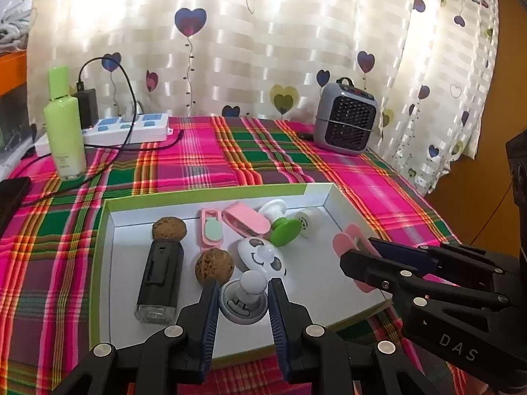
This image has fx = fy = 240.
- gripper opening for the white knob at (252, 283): 0.01 m
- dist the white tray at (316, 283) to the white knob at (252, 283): 0.12 m
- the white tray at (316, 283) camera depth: 0.20 m
